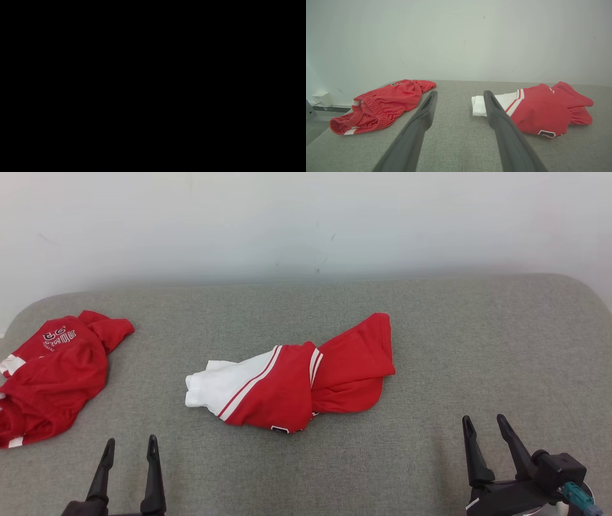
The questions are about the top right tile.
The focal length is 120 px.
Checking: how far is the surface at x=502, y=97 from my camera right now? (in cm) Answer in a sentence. The surface at x=502, y=97 appears at a camera distance of 26.2 cm.
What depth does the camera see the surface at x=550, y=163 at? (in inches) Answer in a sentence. Looking through the camera, the surface at x=550, y=163 is about 7.2 in away.
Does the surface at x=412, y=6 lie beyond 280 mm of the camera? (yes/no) Yes
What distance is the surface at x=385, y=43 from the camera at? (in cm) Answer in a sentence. In camera coordinates, the surface at x=385, y=43 has a depth of 55.9 cm.
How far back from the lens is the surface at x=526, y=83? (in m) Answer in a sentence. The distance between the lens and the surface at x=526, y=83 is 0.456 m.
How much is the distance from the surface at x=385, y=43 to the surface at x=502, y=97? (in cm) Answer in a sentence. The surface at x=385, y=43 and the surface at x=502, y=97 sit about 61.1 cm from each other.
